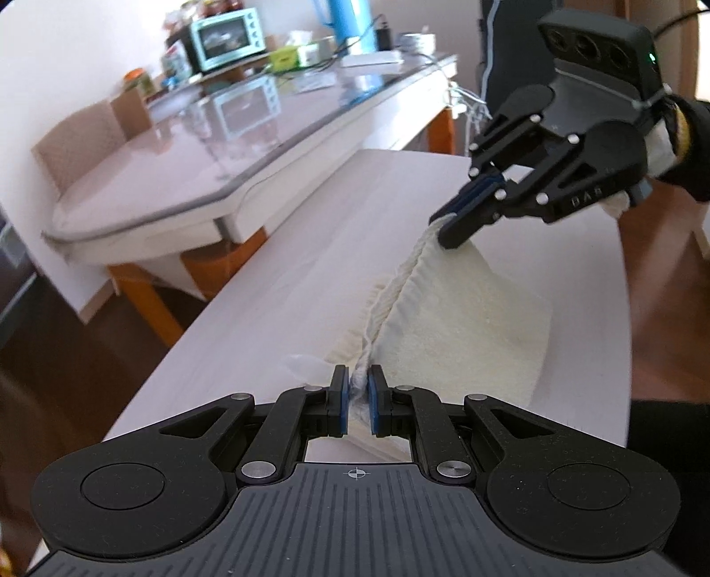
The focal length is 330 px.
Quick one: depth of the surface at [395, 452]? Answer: Depth: 0.194 m.
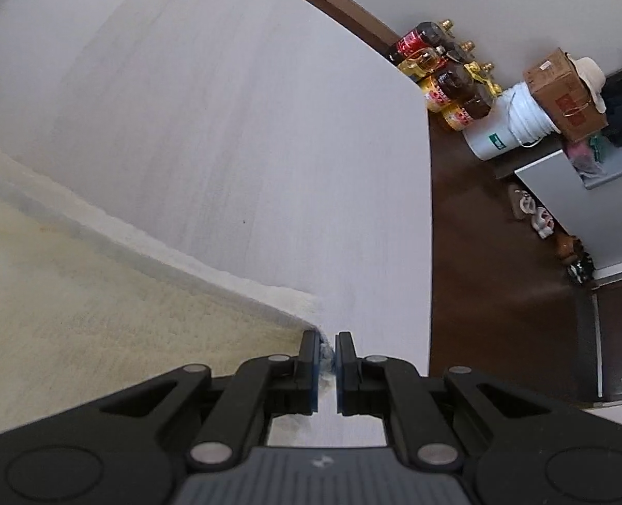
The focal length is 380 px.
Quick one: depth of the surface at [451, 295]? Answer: Depth: 1.415 m.
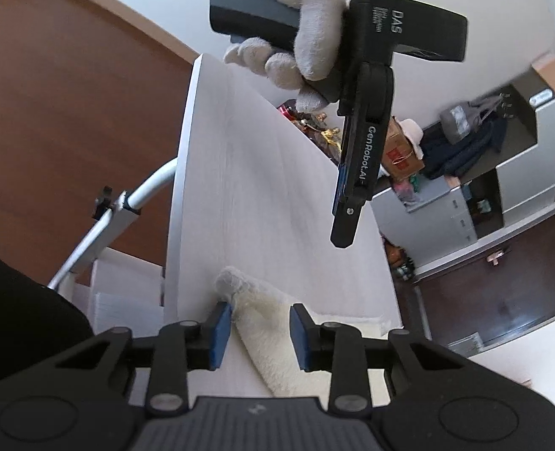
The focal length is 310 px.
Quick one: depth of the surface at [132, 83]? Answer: Depth: 1.167 m.
